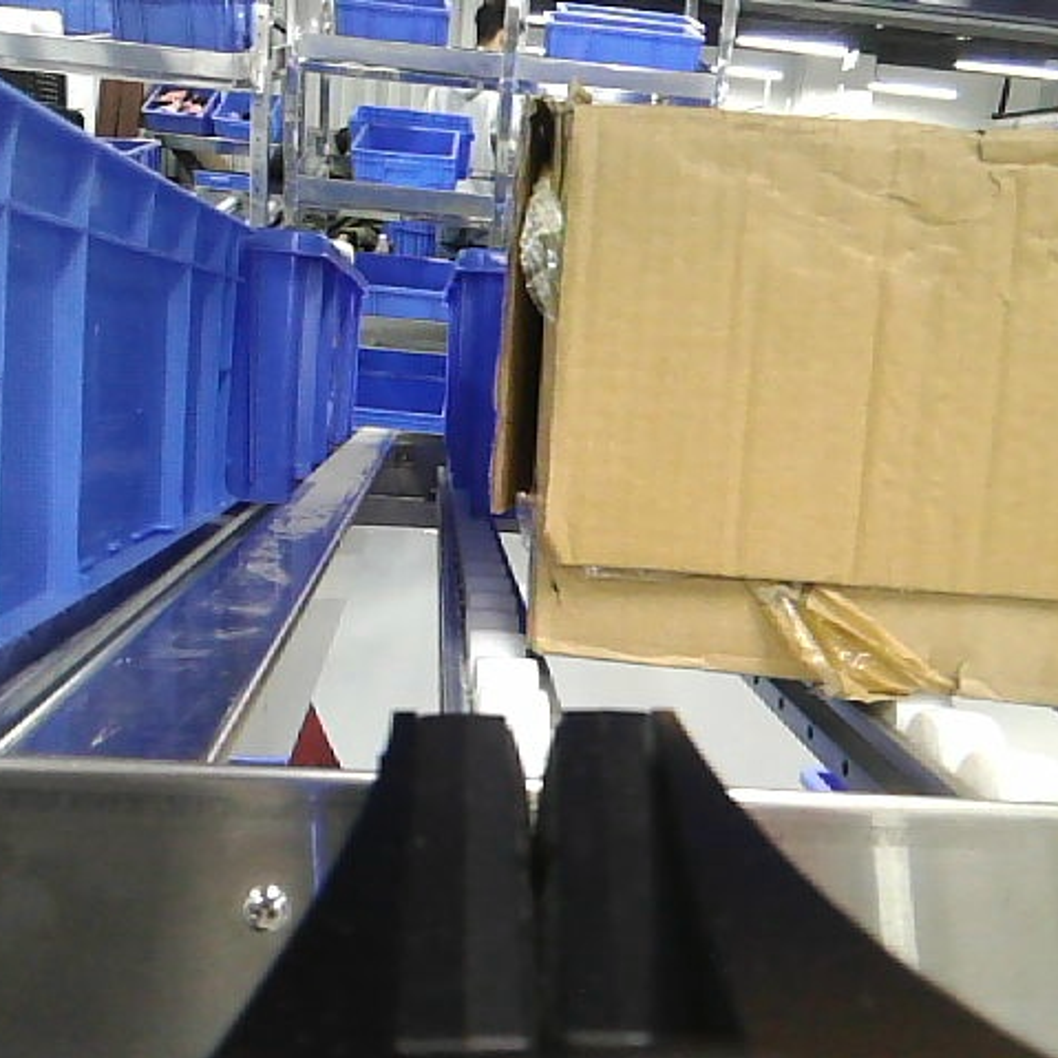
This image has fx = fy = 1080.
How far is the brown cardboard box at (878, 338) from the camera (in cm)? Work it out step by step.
Real size ≈ 18.9 cm
Edges: (862, 694), (888, 125)
Size in the image = √((888 - 862)² + (694 - 125)²) = 570 px
Distance from the camera = focal length · real size / size in the image = 1080 · 18.9 / 570 = 35.8 cm
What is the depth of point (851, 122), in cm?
35.3
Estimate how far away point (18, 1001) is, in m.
0.188
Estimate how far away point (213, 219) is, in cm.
51.5
